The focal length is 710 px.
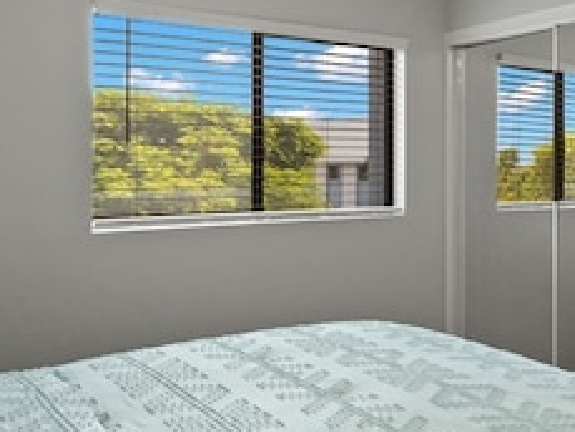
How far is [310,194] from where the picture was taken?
12.1ft

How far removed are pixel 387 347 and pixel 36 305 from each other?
1522mm

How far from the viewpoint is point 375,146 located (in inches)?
153

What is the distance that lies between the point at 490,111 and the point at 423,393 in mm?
2356

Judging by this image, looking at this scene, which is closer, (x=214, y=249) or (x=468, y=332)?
(x=214, y=249)

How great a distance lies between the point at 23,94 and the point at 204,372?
4.94 ft

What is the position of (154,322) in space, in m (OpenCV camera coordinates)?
(-0.56, 0.45, 3.26)

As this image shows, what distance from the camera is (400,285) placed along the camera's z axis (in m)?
3.91

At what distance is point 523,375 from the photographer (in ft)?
6.25

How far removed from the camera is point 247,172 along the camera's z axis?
3525 mm

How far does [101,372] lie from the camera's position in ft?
6.98

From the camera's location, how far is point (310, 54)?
3661 millimetres

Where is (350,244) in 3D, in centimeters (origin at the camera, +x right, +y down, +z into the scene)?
(35, 14, 374)

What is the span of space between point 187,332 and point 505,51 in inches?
85.4

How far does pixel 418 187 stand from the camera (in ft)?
12.9

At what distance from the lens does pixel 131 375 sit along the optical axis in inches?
82.1

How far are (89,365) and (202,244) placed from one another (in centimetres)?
120

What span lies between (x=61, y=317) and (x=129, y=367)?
1016 millimetres

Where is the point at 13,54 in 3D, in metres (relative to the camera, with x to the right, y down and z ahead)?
(-1.05, -0.65, 2.91)
